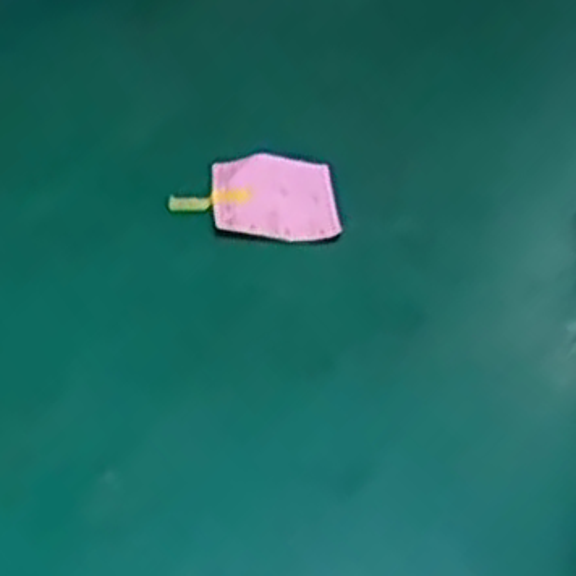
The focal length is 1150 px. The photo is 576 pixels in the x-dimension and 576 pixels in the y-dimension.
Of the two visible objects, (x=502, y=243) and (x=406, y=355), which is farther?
(x=502, y=243)

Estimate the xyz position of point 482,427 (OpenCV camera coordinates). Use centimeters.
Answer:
(11.3, 8.1, 69.7)

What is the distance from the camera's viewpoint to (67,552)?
58.3 cm

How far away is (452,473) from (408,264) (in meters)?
0.147

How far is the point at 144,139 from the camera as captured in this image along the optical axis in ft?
2.717

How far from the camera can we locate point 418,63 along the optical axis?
38.99 inches

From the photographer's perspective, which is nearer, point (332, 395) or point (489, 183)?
point (332, 395)

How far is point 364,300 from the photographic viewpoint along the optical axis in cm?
73.7

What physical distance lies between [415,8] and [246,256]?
427mm

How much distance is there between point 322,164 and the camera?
82.5 centimetres

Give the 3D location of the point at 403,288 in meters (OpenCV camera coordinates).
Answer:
(0.073, 0.000, 0.747)

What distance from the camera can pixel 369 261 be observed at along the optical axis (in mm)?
763

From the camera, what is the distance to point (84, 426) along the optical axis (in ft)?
2.064

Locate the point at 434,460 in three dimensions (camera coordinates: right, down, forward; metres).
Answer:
(0.083, 0.098, 0.680)

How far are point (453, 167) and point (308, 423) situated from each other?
0.848ft

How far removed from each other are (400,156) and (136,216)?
0.659 feet

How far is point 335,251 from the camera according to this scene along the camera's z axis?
0.766m

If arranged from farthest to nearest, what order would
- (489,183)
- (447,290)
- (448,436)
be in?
(489,183) > (447,290) > (448,436)

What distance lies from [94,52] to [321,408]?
1.367 ft

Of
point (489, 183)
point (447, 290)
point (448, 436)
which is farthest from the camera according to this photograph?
point (489, 183)

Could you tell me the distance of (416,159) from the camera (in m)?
0.846

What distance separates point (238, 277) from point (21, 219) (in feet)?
0.490

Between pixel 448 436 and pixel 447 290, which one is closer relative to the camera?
pixel 448 436
